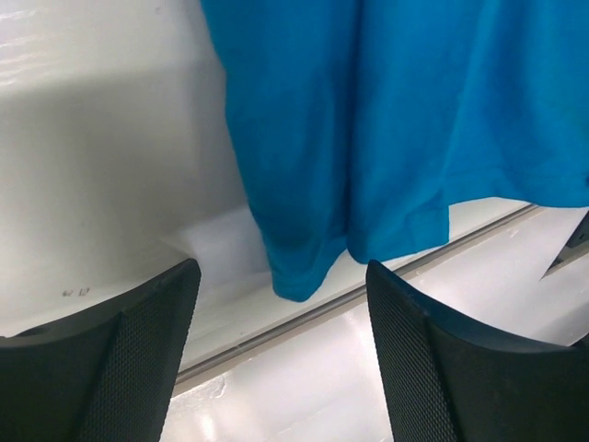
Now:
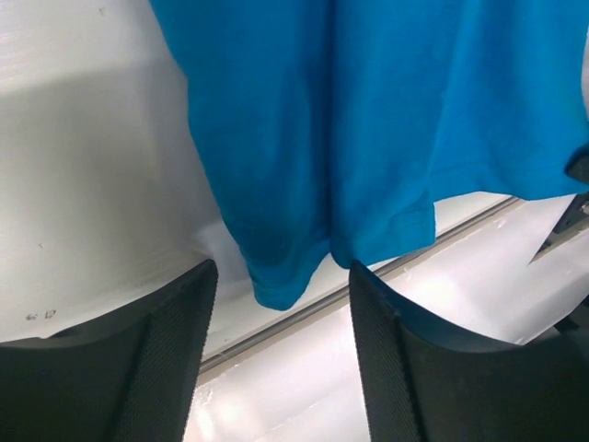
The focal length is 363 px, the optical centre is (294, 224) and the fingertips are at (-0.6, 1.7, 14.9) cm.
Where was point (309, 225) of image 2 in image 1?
[329, 219]
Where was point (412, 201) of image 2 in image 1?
[427, 199]
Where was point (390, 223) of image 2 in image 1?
[406, 220]
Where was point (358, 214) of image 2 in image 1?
[376, 209]
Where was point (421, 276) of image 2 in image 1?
[434, 281]
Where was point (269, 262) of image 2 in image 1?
[290, 250]
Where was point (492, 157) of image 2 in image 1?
[506, 162]
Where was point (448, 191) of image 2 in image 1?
[463, 194]
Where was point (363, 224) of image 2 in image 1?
[380, 219]
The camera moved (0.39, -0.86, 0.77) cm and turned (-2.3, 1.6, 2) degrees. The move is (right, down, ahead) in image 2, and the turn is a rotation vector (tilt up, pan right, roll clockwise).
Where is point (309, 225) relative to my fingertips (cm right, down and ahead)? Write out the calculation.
Same point in image 1: (329, 219)
Lens distortion: small
Without the rotation = (329, 219) rotated by (2.3, -1.6, -2) degrees = (318, 203)
Shift in y = 203 - 225 = -22 px
Pixels from centre = 203 - 224 = -21 px
Depth = (focal length × move down - pixels from centre × move ahead) / shift = (363 × (-0.86) - (-21) × 0.77) / (-22) = (-312.18 - (-16.17)) / (-22) = -296.01 / (-22) = 13.5 cm
Right of the camera = (x - centre x) × depth / focal length = (309 - 294) × 13.5 / 363 = 0.6 cm
Down from the camera = (y - centre y) × depth / focal length = (225 - 224) × 13.5 / 363 = 0.0 cm
From the fingertips = (right, down, depth) - fingertips = (0.6, 0.0, 13.5) - (-0.6, 1.7, 14.9) = (1.2, -1.7, -1.4) cm
Would closing now pinch that exact spot? no
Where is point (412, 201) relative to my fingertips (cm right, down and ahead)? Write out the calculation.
Same point in image 1: (427, 199)
Lens distortion: small
Without the rotation = (427, 199) rotated by (2.3, -1.6, -2) degrees = (415, 180)
Shift in y = 180 - 201 = -21 px
Pixels from centre = 180 - 224 = -44 px
Depth = (focal length × move down - pixels from centre × move ahead) / shift = (363 × (-0.86) - (-44) × 0.77) / (-21) = (-312.18 - (-33.88)) / (-21) = -278.3 / (-21) = 13.3 cm
Right of the camera = (x - centre x) × depth / focal length = (412 - 294) × 13.3 / 363 = 4.3 cm
Down from the camera = (y - centre y) × depth / focal length = (201 - 224) × 13.3 / 363 = -0.8 cm
From the fingertips = (right, down, depth) - fingertips = (4.3, -0.8, 13.3) - (-0.6, 1.7, 14.9) = (4.9, -2.5, -1.6) cm
Would closing now pinch that exact spot? no
